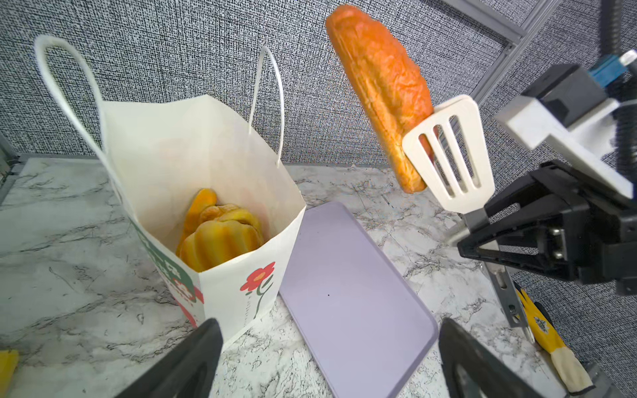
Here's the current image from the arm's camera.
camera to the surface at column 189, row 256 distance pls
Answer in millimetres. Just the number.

248

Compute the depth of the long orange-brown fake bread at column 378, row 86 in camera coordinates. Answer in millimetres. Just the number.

154

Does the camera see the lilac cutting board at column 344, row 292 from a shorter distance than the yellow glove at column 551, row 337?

yes

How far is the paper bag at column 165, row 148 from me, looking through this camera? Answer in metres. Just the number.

0.287

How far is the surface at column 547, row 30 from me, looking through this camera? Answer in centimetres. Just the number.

61.9

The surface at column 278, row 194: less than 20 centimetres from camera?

no

